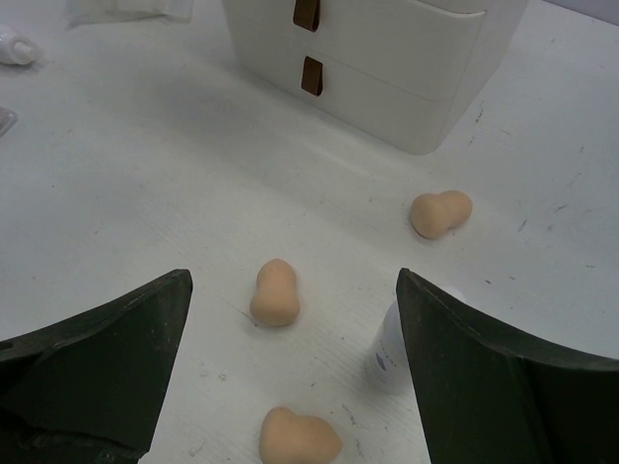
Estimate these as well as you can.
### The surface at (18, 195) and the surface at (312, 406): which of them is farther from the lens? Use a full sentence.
As for the surface at (18, 195) and the surface at (312, 406), the farther away is the surface at (18, 195).

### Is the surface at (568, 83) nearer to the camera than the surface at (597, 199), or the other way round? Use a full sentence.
The surface at (597, 199) and the surface at (568, 83) differ in depth, and the closer of them is the surface at (597, 199).

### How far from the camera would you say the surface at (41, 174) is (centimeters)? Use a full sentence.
From the lens, the surface at (41, 174) is about 40.8 centimetres away.

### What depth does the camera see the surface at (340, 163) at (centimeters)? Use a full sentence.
The distance between the lens and the surface at (340, 163) is 39.7 centimetres.

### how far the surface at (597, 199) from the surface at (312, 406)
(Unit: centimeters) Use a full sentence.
distance from the surface at (597, 199) to the surface at (312, 406) is roughly 32.4 centimetres

